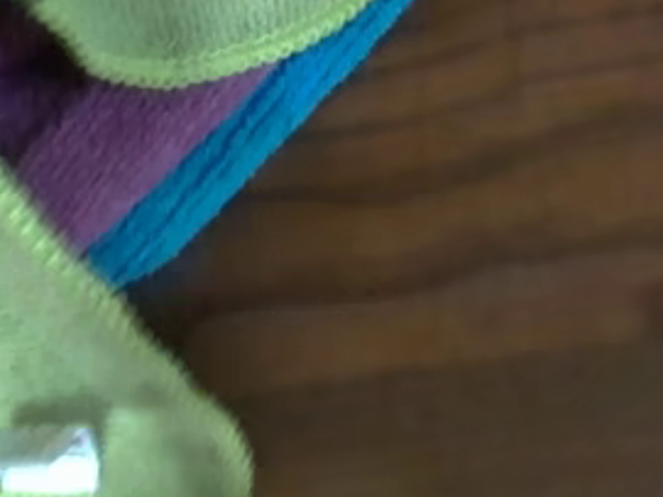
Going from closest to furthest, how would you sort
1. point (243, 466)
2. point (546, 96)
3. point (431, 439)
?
point (243, 466)
point (431, 439)
point (546, 96)

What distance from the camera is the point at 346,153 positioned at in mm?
181

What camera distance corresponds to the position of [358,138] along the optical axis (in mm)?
182

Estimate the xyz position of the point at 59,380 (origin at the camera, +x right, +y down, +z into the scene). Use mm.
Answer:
(-52, 25, 146)

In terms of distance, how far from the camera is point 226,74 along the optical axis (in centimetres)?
14.5

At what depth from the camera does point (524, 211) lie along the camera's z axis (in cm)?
17.7

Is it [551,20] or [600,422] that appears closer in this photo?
[600,422]

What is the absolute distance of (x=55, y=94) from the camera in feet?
0.477

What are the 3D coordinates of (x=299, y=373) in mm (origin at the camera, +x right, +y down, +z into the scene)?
(-7, 26, 165)

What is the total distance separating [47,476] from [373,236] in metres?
0.084

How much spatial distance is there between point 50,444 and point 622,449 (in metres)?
0.113

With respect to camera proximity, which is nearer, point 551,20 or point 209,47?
point 209,47

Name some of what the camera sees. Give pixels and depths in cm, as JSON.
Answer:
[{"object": "blue cloth", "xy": [258, 150], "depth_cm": 17.1}, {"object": "purple cloth", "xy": [103, 113], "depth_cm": 14.5}, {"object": "white tag", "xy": [23, 463], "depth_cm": 14.9}]

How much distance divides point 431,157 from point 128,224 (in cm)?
6.8

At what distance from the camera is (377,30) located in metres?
0.177

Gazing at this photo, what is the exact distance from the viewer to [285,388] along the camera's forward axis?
0.539 feet

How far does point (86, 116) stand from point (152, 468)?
66 millimetres

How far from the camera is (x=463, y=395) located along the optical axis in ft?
0.540
